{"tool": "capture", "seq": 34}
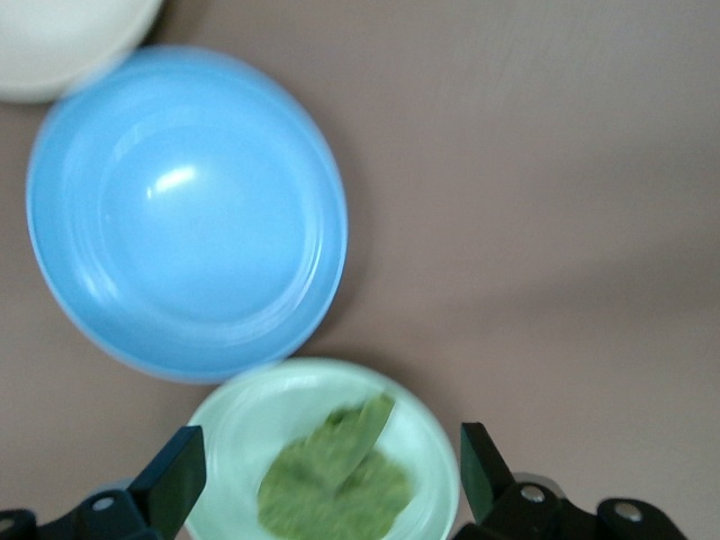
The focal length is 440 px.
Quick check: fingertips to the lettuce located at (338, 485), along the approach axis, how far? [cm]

The remaining forward travel before the fingers are even with the lettuce located at (338, 485) is 13.0 cm.

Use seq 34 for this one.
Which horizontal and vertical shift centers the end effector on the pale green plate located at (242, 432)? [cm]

Along its own axes, the gripper should go toward the pale green plate located at (242, 432) by 7.3 cm left and 7.0 cm down.

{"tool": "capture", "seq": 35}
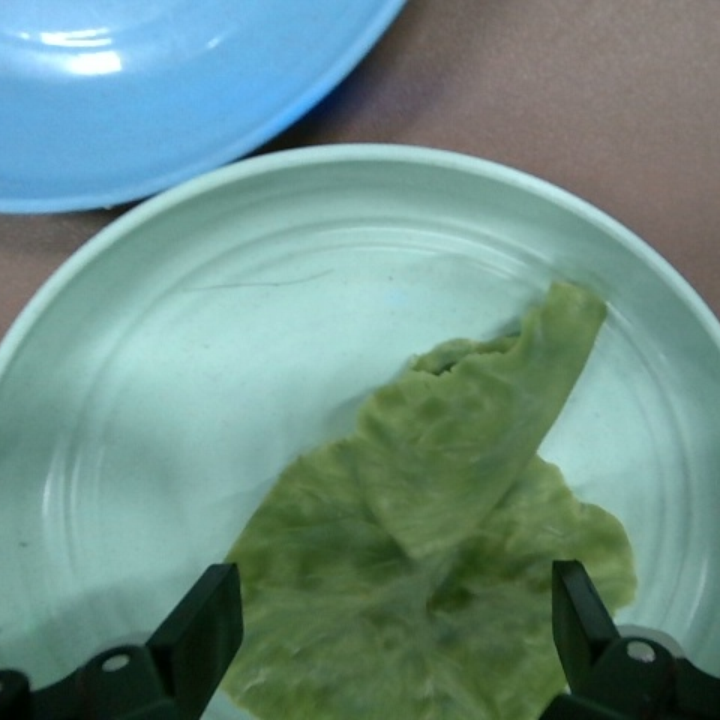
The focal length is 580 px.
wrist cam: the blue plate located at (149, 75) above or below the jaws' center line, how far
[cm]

In the end effector frame, the vertical misalignment between the approach axis and the blue plate located at (149, 75) is 13.1 cm up.

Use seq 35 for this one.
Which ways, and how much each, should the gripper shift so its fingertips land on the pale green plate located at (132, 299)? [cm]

Measured from the fingertips in the gripper frame, the pale green plate located at (132, 299) lies 6.1 cm left, 7.7 cm up and 1.8 cm back.

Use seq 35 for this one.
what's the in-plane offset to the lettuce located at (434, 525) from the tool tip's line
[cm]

The end effector points straight at the lettuce located at (434, 525) after shifting 1.0 cm right and 2.0 cm up.

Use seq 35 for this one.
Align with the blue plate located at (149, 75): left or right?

Relative to my fingers, the blue plate located at (149, 75) is on my left.

